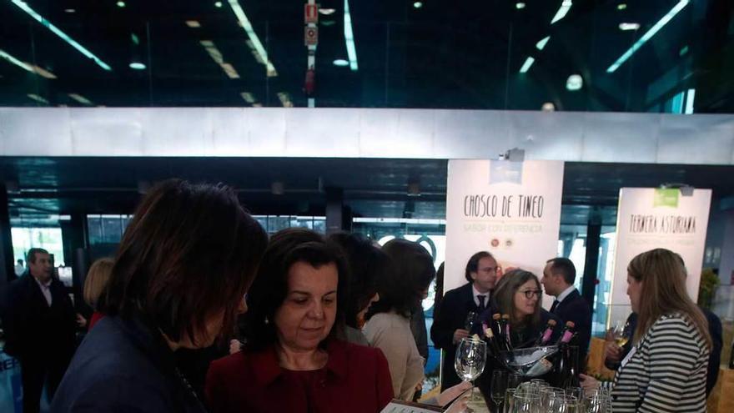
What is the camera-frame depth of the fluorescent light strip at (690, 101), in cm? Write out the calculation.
Opposite edges: (691, 88), (688, 114)
True size across the line of sight ≈ 29.0 cm
Size in pixels = sqrt((691 - 688)^2 + (114 - 88)^2) = 26 px
Focal length ≈ 360 px
Distance from the camera = focal length * true size / size in pixels = 360 * 29.0 / 26 = 401.5 cm
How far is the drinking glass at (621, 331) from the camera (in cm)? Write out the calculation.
Opposite edges: (626, 318), (625, 344)
True size across the line of sight ≈ 19.1 cm
Size in pixels = sqrt((626 - 625)^2 + (344 - 318)^2) = 26 px
Distance from the camera = focal length * true size / size in pixels = 360 * 19.1 / 26 = 264.5 cm
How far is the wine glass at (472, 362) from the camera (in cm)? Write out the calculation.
Opposite edges: (474, 335), (467, 382)
True size across the line of sight ≈ 21.2 cm
Size in pixels = sqrt((474 - 467)^2 + (382 - 335)^2) = 48 px
Distance from the camera = focal length * true size / size in pixels = 360 * 21.2 / 48 = 159.0 cm
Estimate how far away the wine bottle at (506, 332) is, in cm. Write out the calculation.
Opposite edges: (503, 313), (507, 351)
True size across the line of sight ≈ 23.7 cm
Size in pixels = sqrt((507 - 503)^2 + (351 - 313)^2) = 38 px
Distance from the camera = focal length * true size / size in pixels = 360 * 23.7 / 38 = 224.5 cm
